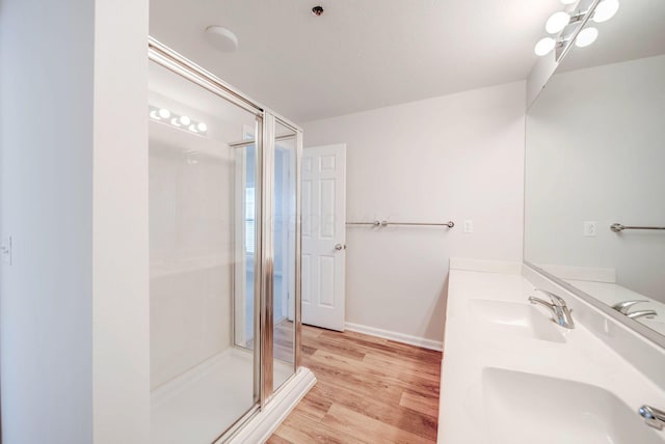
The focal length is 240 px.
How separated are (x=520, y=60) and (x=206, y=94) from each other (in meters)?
2.08

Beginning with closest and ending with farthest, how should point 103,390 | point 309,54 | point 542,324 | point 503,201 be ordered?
1. point 103,390
2. point 542,324
3. point 309,54
4. point 503,201

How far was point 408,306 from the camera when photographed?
2277mm

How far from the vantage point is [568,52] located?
4.11 ft

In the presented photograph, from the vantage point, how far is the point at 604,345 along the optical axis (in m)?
0.80

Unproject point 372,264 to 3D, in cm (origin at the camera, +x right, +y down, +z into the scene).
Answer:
(40, 42, 244)

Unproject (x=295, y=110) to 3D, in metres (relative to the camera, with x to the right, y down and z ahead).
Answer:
(-0.37, -1.13, 2.45)

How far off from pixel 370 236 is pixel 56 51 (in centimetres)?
220

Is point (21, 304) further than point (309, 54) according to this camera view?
No

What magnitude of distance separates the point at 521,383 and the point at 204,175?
200 cm

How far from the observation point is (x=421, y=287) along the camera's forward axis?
7.30 ft

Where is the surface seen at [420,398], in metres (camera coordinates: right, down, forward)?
(0.57, 1.16, 1.58)

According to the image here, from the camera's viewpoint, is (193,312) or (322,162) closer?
(193,312)

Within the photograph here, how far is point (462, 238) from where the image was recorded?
207 cm

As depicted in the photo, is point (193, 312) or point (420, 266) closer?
point (193, 312)

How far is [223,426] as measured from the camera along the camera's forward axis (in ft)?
4.20

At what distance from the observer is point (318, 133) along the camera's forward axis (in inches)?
105

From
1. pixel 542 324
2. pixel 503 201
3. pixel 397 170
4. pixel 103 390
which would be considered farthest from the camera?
pixel 397 170

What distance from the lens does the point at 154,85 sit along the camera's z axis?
4.13 feet

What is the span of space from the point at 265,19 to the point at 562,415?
77.4 inches

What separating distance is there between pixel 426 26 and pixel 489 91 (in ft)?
3.20

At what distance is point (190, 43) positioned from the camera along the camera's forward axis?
4.94 feet

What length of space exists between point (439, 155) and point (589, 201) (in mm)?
1211
